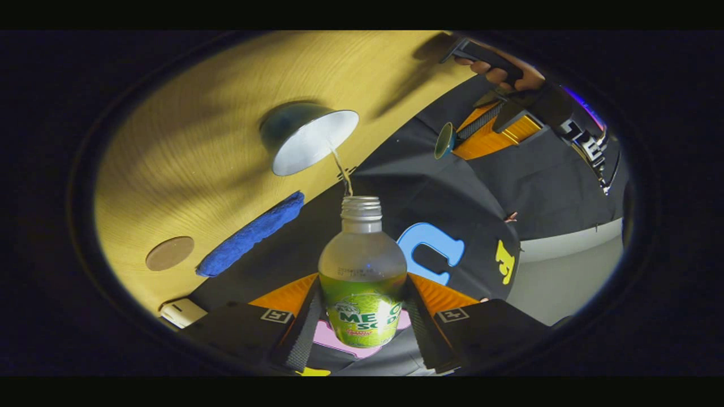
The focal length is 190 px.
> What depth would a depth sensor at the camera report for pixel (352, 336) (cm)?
11.1cm
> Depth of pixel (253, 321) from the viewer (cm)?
5.9cm
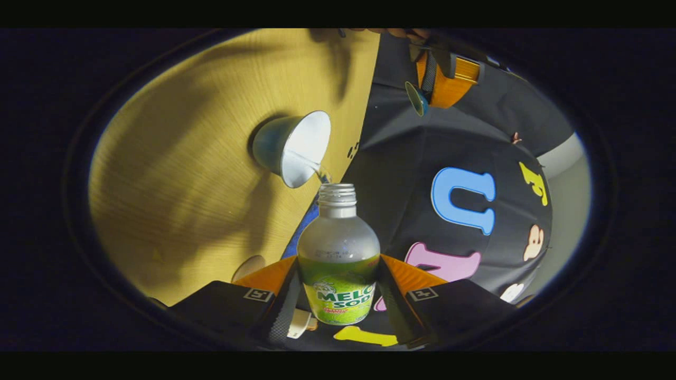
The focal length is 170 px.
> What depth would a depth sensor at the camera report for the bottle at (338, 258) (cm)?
10.5cm
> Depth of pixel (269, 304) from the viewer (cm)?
6.5cm
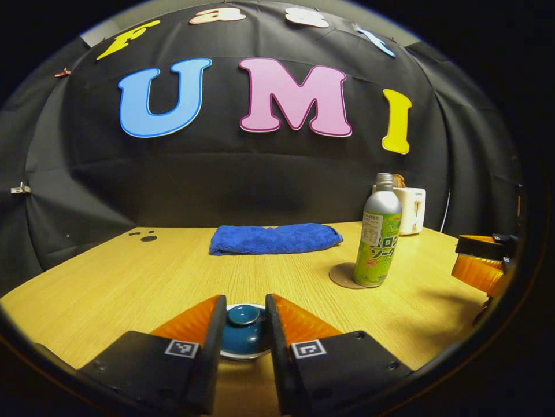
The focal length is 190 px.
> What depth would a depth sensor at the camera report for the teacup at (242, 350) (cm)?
8.5cm
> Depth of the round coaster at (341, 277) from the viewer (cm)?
29.1cm
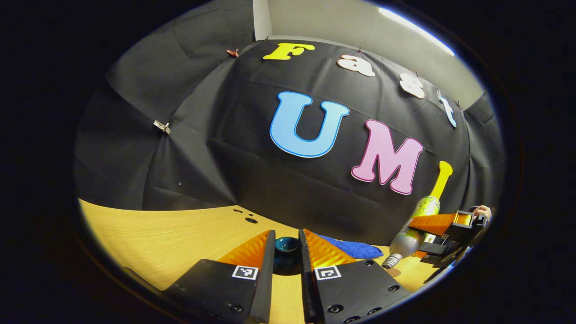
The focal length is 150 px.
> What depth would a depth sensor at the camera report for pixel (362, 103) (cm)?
57.4cm
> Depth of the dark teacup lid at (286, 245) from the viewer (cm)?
11.0cm
